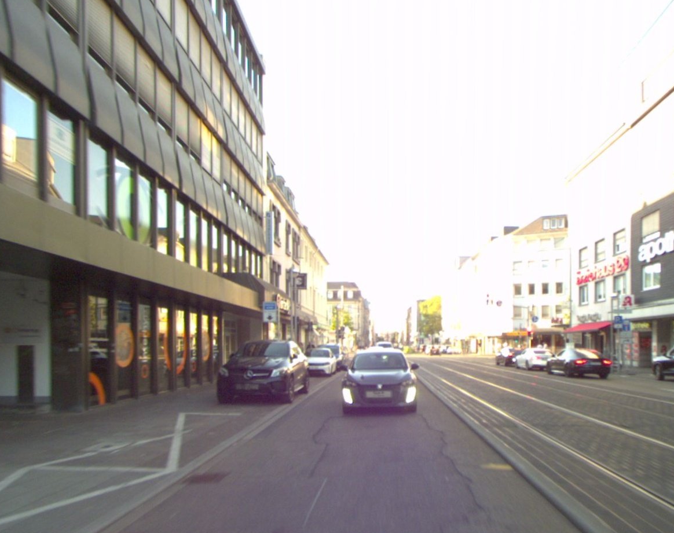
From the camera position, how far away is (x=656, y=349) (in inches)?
1175

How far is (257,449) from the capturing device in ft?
28.0

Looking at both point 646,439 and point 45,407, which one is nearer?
point 646,439

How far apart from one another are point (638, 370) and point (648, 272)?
6377 millimetres

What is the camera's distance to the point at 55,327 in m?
12.2

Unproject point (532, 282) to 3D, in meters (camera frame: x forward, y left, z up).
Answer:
(70.60, -26.92, -2.35)

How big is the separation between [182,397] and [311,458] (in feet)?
31.6

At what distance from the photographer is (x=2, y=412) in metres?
11.7

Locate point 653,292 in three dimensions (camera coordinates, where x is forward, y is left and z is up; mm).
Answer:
(30833, -19356, -1617)

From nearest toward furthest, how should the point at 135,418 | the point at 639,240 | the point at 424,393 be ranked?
the point at 135,418
the point at 424,393
the point at 639,240

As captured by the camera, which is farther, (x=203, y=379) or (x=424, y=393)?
(x=203, y=379)

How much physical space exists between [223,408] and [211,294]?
396 centimetres

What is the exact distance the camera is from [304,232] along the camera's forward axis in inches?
1769

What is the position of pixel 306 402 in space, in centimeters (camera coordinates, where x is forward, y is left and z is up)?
(1511, 86, -403)

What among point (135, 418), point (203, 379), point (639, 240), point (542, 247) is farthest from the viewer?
point (542, 247)

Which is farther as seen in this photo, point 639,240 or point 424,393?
point 639,240

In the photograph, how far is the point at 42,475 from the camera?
6.97 meters

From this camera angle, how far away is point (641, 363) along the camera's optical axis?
31811mm

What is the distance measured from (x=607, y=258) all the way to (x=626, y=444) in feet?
112

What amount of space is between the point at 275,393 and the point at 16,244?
7.09 meters

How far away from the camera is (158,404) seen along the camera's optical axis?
14.5m

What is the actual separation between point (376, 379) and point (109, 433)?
571cm

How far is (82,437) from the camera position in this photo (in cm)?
945
